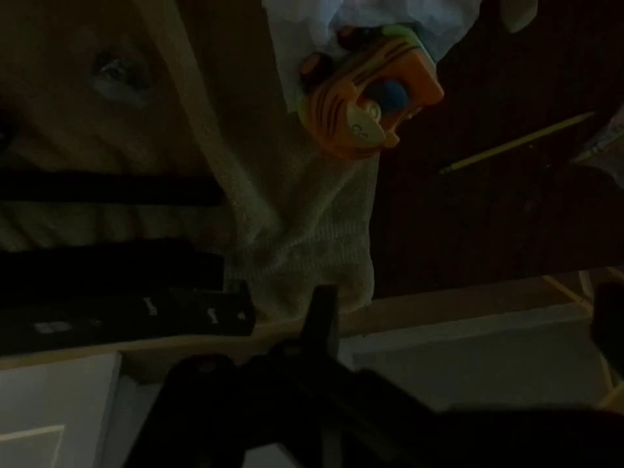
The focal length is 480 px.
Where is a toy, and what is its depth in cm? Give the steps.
Location: (365, 96)
Endpoints: (311, 134), (421, 44)
Size in the image = √((421 - 311)² + (134 - 44)²) = 142 px
True size ≈ 11.1 cm
Depth = focal length × true size / size in the image = 480 × 11.1 / 142 = 37.5 cm
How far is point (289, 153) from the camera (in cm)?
44.9
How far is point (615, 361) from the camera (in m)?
0.144
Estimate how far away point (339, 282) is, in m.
0.591
